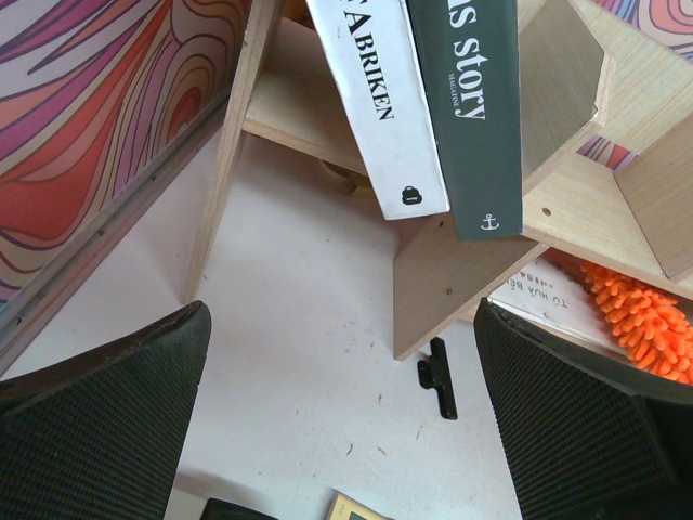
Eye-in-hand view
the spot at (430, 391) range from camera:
50.2 cm
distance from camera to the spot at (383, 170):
22.4 cm
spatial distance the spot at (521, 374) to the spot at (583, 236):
28.2 cm
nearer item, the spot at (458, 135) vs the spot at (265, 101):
the spot at (458, 135)
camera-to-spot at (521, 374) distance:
10.9 cm
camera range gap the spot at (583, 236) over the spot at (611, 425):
27.2 cm
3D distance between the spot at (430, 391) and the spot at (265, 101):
37.7 cm
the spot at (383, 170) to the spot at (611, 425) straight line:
17.1 cm
